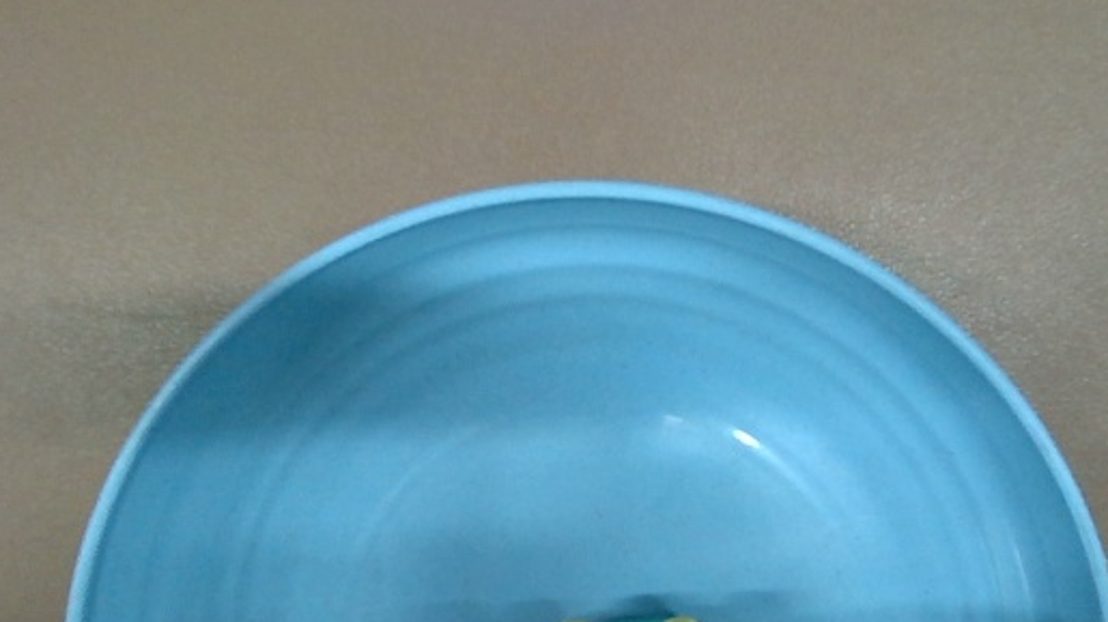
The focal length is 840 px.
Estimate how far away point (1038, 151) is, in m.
0.167
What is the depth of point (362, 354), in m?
0.163
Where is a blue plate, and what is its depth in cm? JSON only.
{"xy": [519, 410], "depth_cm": 16.9}
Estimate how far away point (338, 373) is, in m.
0.163
